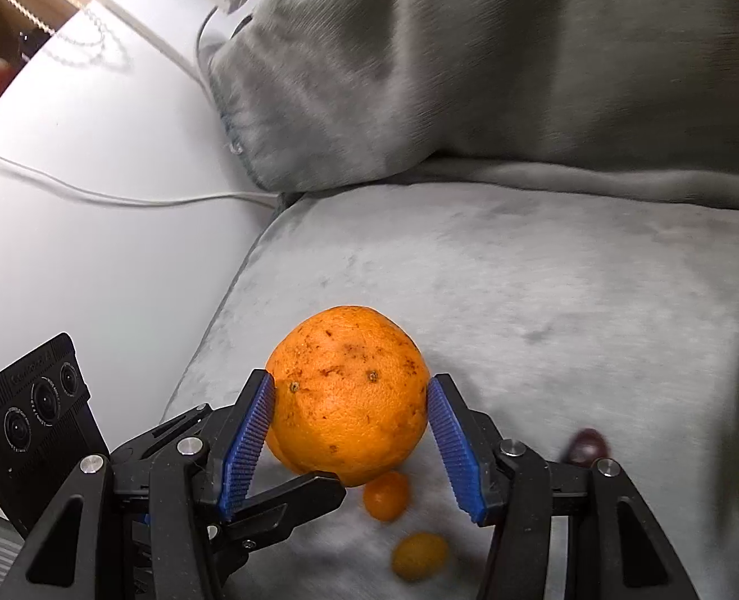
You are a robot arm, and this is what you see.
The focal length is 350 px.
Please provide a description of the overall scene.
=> A black gripper with ridged blue pads holds a blemished orange citrus fruit above a soft grey fabric surface. Several smaller round items, coloured orange, yellowish-brown and dark red, rest on the fabric below. Darker grey fabric lies behind, and a smooth white surface with a thin cable is visible on the left.
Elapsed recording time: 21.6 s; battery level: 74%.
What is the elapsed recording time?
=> The elapsed recording time is 21.6 s.
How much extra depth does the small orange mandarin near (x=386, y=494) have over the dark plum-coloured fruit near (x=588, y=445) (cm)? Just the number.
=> 3.9
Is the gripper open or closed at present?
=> Partly open, around an object.
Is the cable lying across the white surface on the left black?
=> No, the cable on the white surface is white.
